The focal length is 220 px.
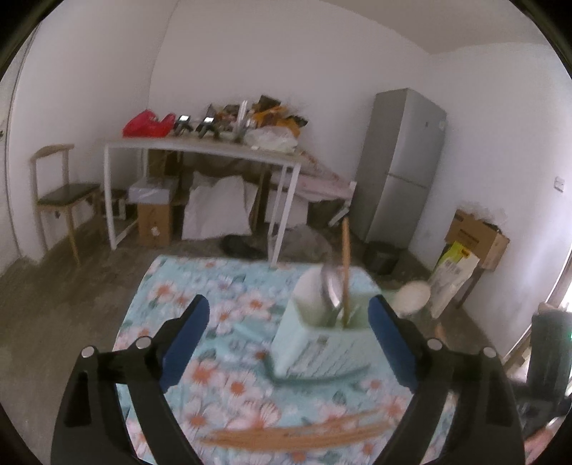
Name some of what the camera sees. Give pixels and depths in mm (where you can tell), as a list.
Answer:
- cluttered white table [200,150]: 932 mm
- grey fridge [400,168]: 1715 mm
- basket [322,347]: 214 mm
- wooden chair [61,193]

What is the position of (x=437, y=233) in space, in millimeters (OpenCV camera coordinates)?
(1482, -72, 1791)

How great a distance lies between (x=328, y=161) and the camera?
219.4 centimetres

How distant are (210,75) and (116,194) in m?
1.448

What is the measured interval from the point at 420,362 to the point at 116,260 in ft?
4.772

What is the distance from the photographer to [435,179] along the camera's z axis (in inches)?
71.08

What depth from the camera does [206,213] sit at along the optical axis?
57.08 inches

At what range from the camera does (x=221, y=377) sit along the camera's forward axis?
9.49 inches

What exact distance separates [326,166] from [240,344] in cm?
219.5

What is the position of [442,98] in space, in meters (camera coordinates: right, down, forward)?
(1.707, -1.551, 1.546)

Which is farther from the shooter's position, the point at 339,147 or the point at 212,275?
the point at 339,147

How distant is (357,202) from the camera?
86.52 inches

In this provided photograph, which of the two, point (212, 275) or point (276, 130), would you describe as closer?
point (212, 275)

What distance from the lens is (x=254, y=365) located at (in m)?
0.276

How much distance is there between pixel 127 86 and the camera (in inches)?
49.24

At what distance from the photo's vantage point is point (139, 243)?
1243 mm

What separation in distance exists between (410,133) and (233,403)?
2134 mm

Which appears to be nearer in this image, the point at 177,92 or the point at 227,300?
the point at 227,300
